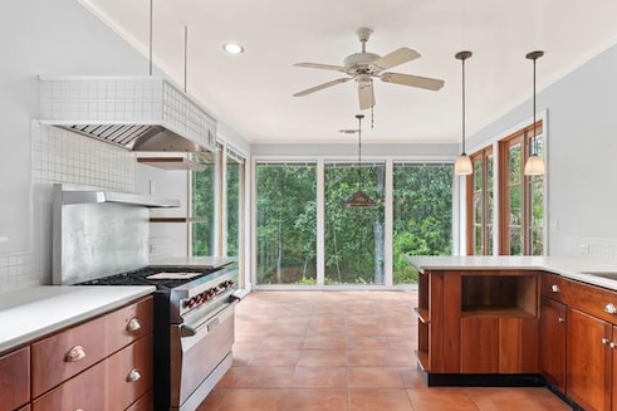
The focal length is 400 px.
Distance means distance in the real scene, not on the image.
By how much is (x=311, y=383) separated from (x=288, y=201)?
4.14 m

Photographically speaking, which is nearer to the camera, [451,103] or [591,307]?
[591,307]

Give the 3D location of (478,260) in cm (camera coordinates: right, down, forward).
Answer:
(137, 45, 322)

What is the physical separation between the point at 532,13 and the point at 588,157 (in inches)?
55.9

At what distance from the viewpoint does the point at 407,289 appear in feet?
22.2

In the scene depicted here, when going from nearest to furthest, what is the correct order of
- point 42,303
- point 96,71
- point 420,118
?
1. point 42,303
2. point 96,71
3. point 420,118

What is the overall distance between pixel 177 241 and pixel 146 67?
1610 millimetres

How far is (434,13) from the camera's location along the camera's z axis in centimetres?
261

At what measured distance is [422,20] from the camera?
8.89ft

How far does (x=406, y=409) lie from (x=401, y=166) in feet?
15.8

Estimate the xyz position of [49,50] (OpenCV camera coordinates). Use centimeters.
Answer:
(-144, -86, 229)

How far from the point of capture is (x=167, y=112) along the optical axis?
2.33 metres

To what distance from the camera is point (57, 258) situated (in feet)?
7.28

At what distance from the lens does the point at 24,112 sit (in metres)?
2.11

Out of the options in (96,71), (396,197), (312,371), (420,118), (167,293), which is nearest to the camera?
(167,293)

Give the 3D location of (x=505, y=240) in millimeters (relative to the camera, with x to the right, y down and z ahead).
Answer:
(2519, 450, 5092)

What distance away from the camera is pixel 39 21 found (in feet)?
7.25

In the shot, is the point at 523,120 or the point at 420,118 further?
the point at 420,118

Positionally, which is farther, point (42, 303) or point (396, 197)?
point (396, 197)

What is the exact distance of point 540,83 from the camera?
3.97 meters

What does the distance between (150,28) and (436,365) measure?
124 inches

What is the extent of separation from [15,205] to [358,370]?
261 cm

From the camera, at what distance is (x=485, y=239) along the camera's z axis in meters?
5.87
